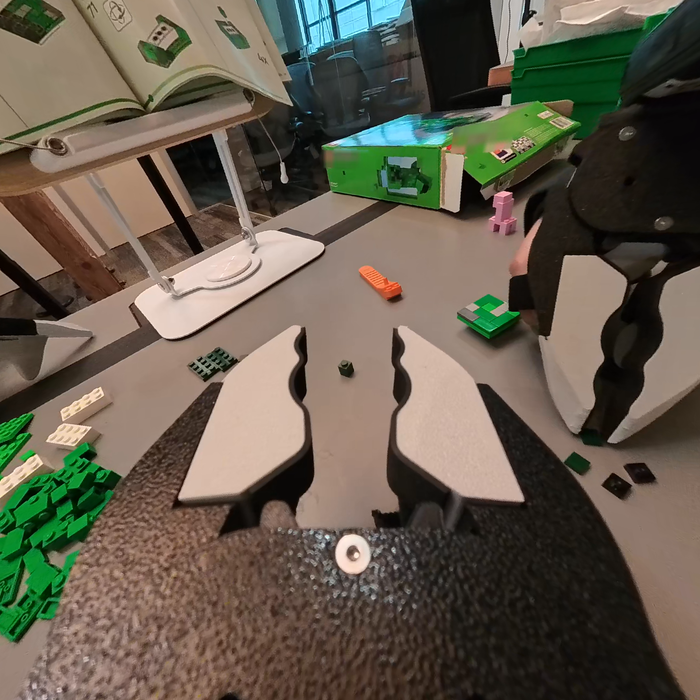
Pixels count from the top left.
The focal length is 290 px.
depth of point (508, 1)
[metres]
2.614 m.
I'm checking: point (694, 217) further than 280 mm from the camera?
No.
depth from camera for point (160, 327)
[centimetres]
32.3 cm.
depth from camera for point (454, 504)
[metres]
0.063 m.
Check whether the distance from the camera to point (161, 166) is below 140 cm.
No.
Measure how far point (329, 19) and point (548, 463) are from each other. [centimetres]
624.0 cm.
